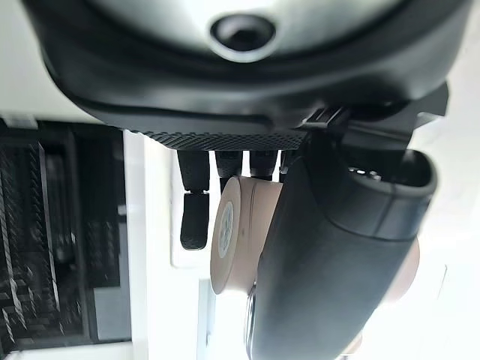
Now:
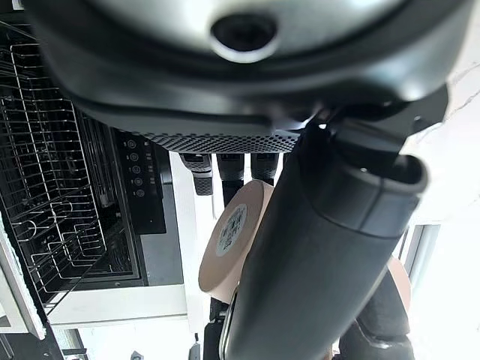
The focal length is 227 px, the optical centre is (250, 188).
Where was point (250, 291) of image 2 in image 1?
on the gripper
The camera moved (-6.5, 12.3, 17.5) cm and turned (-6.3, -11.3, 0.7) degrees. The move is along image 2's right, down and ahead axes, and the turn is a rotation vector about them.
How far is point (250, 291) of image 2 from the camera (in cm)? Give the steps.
In image 1: it moves with the camera, so can't triangulate
Depth by eye ≈ 9.0 cm
